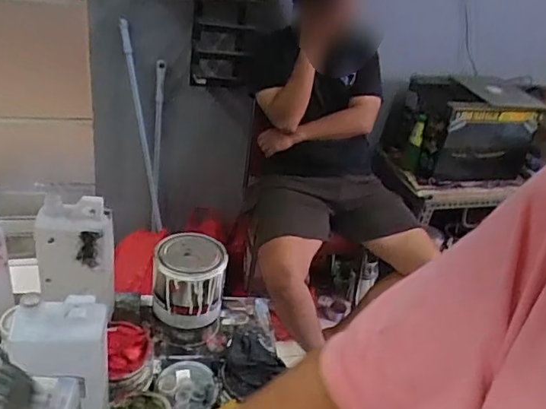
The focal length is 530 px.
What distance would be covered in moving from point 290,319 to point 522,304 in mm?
1579

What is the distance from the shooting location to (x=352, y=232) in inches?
74.07

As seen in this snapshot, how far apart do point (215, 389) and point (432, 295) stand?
51.2 cm

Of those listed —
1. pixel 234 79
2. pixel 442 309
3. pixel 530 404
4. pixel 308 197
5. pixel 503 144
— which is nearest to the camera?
pixel 530 404

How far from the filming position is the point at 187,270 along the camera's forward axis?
0.762m

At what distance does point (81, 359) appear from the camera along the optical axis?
56.7cm

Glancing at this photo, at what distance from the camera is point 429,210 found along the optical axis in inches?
82.97

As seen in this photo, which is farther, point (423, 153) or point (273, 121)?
point (423, 153)

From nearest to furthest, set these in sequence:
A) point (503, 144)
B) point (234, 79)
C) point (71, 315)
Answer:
1. point (71, 315)
2. point (234, 79)
3. point (503, 144)

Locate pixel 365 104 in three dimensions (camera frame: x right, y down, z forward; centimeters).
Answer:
(34.3, -37.4, 197.5)

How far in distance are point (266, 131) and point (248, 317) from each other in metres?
1.031

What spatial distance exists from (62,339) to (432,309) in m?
0.397

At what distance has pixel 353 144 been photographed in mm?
1992

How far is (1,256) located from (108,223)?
0.144m

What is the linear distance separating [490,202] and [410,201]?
1.449 ft

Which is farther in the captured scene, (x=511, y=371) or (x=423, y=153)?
(x=423, y=153)

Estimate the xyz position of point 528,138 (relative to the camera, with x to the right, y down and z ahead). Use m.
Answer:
(1.160, -0.300, 2.421)

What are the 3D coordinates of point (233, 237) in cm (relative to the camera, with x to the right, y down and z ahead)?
(-14.3, 11.9, 190.1)

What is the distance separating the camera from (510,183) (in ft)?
7.544

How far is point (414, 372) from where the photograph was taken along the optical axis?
0.322m

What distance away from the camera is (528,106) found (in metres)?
2.277

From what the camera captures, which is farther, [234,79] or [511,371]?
[234,79]

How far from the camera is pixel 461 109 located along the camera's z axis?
2071 millimetres
